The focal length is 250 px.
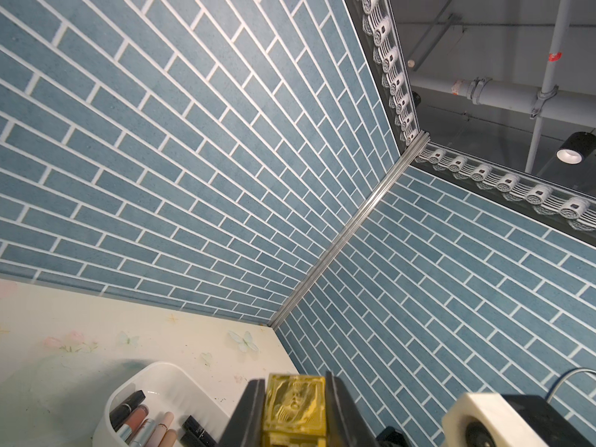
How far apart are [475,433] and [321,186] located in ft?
2.375

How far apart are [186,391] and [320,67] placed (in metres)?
0.715

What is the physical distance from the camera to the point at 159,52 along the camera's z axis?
43.9cm

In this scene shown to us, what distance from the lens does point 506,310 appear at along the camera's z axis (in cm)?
64.4

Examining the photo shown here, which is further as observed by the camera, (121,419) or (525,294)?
(525,294)

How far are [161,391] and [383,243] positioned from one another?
745mm

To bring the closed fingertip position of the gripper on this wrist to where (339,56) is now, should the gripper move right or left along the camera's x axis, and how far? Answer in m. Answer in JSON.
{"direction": "right", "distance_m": 0.102}

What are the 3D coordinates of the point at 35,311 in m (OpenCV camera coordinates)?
(-0.470, 0.147, 0.431)

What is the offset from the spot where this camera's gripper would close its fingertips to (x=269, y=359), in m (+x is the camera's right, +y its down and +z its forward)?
(-0.093, 0.371, 0.720)

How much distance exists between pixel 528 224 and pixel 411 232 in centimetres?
29.3

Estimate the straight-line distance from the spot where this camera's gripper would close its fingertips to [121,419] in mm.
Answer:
450

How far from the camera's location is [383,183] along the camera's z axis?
0.949m

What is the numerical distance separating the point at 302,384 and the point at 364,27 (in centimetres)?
73.9

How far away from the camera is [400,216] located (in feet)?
2.907

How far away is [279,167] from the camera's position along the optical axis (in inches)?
27.00

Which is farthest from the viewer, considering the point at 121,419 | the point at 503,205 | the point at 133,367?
the point at 503,205

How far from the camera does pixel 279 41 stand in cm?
53.9

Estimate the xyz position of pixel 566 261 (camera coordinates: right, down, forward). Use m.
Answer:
(0.657, 0.088, 0.620)

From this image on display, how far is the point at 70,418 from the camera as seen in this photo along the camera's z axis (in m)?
0.343

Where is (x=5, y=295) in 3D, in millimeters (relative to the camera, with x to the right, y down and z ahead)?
(-508, 116, 419)

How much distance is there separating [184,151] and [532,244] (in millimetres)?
889

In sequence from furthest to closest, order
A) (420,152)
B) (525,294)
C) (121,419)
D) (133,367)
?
1. (420,152)
2. (525,294)
3. (133,367)
4. (121,419)

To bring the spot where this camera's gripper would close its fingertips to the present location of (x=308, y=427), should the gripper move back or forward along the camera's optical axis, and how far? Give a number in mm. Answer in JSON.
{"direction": "back", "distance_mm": 19}

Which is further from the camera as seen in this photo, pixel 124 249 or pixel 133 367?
pixel 124 249

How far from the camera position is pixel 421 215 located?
84.8 centimetres

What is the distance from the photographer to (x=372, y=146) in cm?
85.2

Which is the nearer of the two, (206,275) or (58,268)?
(58,268)
